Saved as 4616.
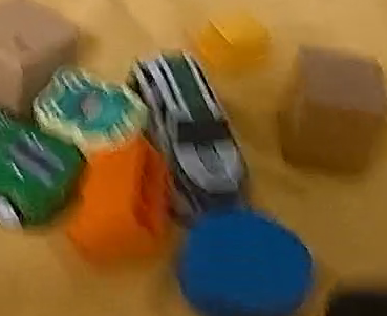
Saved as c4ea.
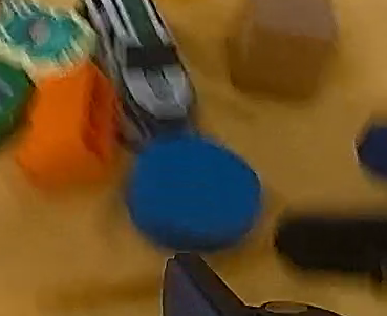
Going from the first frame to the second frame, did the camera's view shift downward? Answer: yes
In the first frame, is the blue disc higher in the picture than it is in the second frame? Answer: no
